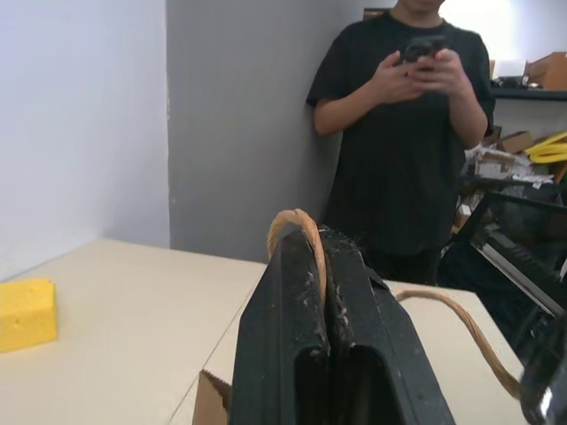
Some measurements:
The 3D distance between the person near column 403, row 133 and the spot at column 314, row 134 comes to 23.5 centimetres.
The depth of the spot at column 305, row 62 is 92.1 centimetres.
The image puts the person near column 403, row 133 at a depth of 87.6 centimetres.
